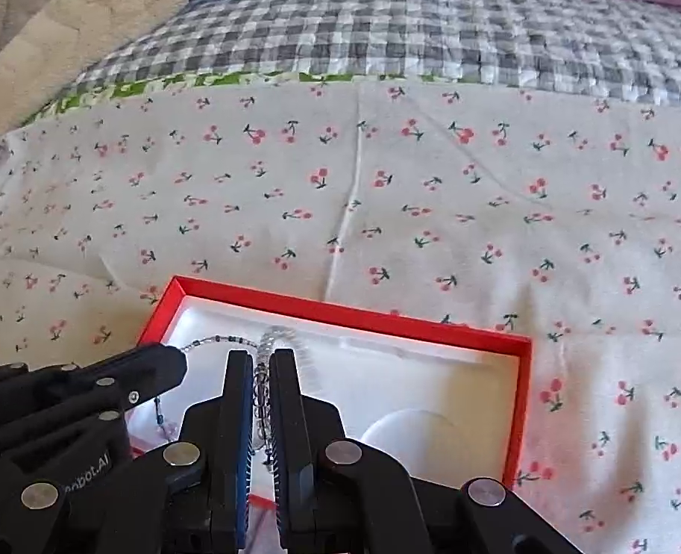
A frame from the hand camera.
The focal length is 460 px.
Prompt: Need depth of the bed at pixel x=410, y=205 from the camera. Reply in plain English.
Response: 0.299 metres from the camera.

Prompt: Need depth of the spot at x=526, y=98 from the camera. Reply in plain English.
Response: 0.300 metres from the camera.

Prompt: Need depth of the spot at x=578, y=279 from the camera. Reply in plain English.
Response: 0.243 metres from the camera.

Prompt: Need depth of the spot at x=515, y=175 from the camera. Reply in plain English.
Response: 0.302 metres from the camera.

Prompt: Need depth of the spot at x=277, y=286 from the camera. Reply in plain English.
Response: 0.271 metres from the camera.

